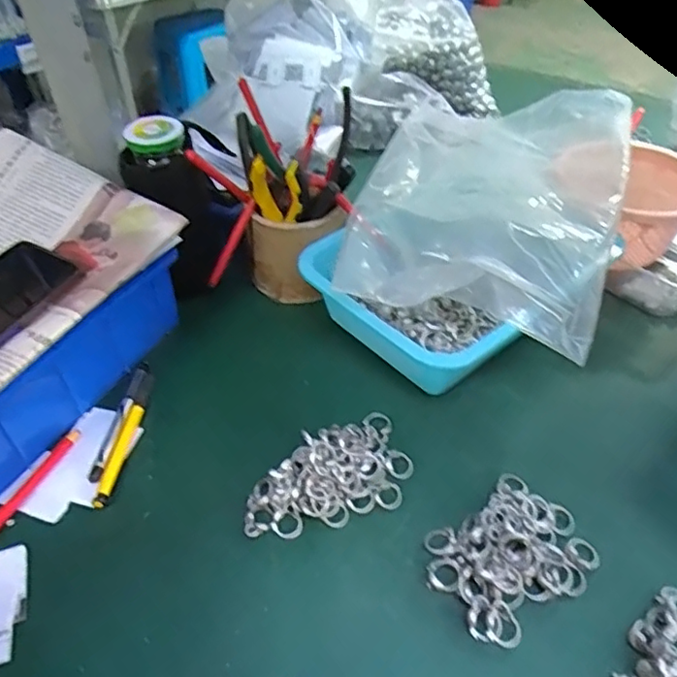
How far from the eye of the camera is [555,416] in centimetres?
48.8

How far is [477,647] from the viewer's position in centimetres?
35.3

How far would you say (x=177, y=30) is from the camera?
1951mm

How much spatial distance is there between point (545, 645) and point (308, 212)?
1.217 feet

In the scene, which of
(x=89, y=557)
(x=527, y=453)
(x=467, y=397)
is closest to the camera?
(x=89, y=557)

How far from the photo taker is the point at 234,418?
49.0 centimetres

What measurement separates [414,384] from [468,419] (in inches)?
2.11

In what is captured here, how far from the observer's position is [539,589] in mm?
375

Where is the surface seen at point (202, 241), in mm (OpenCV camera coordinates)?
(-137, -97, 589)

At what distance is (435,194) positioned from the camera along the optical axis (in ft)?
1.782

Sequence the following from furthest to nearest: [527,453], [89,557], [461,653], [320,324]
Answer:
1. [320,324]
2. [527,453]
3. [89,557]
4. [461,653]

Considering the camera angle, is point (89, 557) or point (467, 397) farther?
point (467, 397)

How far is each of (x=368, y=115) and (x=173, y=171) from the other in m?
0.358

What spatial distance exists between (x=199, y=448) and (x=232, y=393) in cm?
6.6

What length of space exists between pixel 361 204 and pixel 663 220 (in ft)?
0.932

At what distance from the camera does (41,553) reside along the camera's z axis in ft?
1.323

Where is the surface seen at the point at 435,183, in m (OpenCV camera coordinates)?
(0.092, -0.145, 0.550)

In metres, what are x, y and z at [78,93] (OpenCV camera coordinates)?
(-0.222, -0.209, 0.498)

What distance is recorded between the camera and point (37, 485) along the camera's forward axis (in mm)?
440

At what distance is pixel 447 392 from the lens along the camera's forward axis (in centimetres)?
51.1

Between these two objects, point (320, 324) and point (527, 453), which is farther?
point (320, 324)

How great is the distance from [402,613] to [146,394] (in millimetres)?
273

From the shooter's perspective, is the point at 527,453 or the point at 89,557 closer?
the point at 89,557
